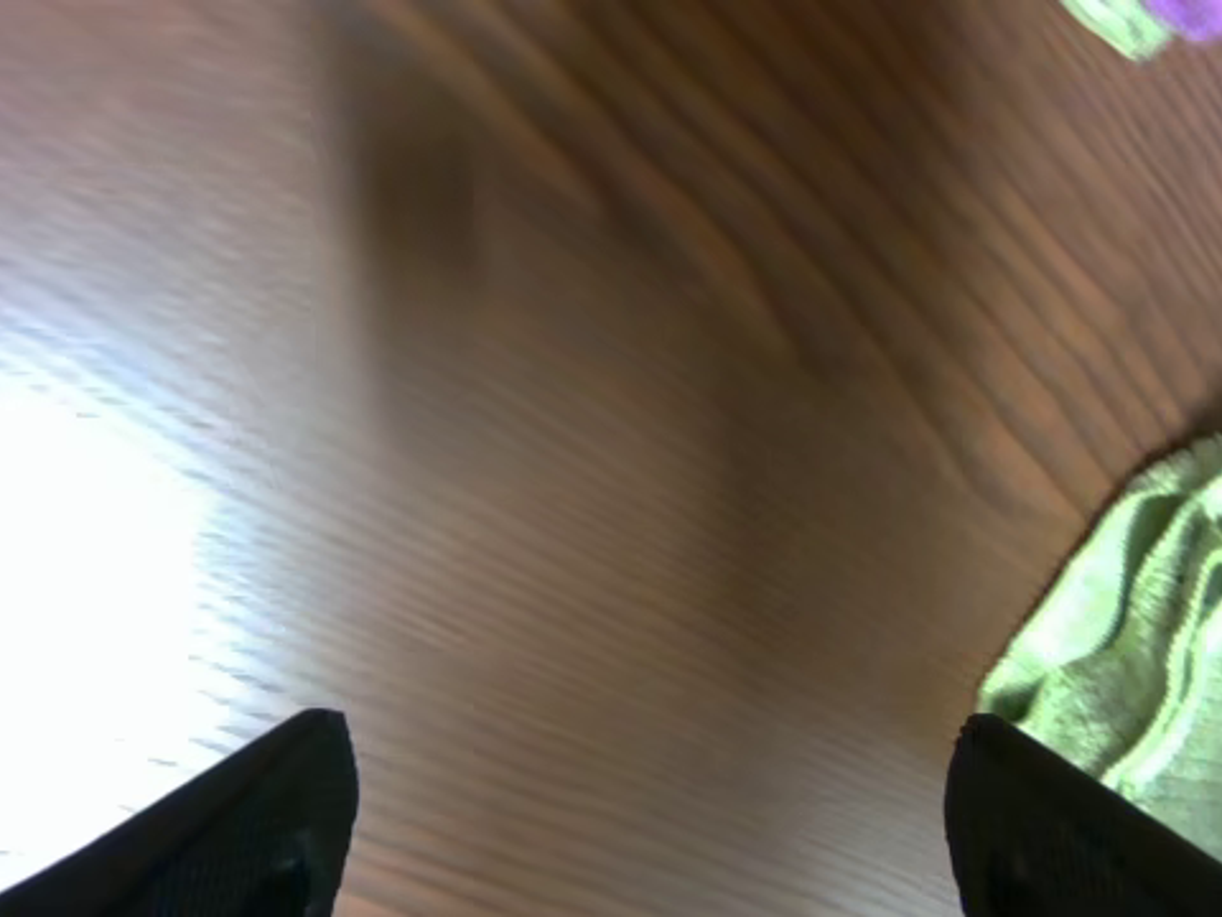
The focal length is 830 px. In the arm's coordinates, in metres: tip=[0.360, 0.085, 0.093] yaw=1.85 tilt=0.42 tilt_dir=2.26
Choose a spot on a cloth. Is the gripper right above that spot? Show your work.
Cloth: at (1210, 650)
Going straight down, the gripper lands at: (462, 482)
Gap right in the picture ≈ 0.239 m
Gap up in the picture ≈ -0.078 m
Picture right, in the arm's axes = (cos(yaw), sin(yaw)) = (cos(1.85), sin(1.85)) = (-0.276, 0.961)
Picture up, in the arm's axes = (-sin(yaw), cos(yaw)) = (-0.961, -0.276)
Move = gap right × picture right + gap up × picture up = 0.239 × (-0.276, 0.961) + (-0.078) × (-0.961, -0.276) = (0.009, 0.251) m
New position = tip + move = (0.360, 0.085) + (0.009, 0.251) = (0.369, 0.336) m
Length of the move = √(0.009² + 0.251²) = 0.251 m
Lined up (within 0.02 m)? 0.251 ≥ 0.02, so no
